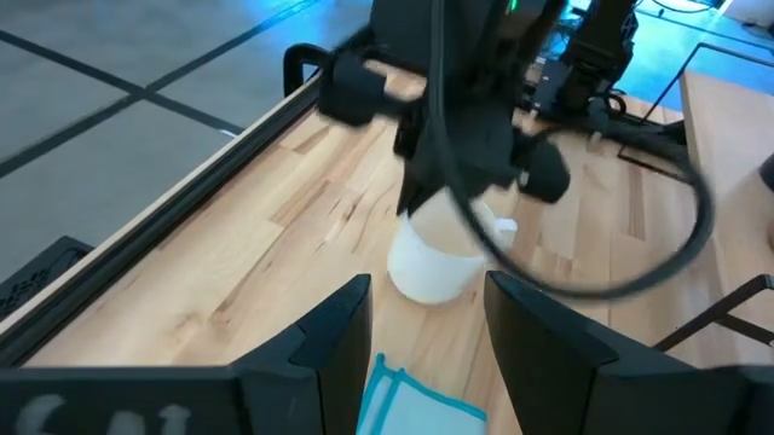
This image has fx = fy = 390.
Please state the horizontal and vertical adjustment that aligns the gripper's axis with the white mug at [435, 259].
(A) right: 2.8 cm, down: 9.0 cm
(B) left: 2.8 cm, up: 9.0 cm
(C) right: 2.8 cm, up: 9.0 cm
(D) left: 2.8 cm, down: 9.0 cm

(A)

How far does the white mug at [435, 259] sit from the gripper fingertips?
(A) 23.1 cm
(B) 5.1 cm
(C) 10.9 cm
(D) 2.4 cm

(A)

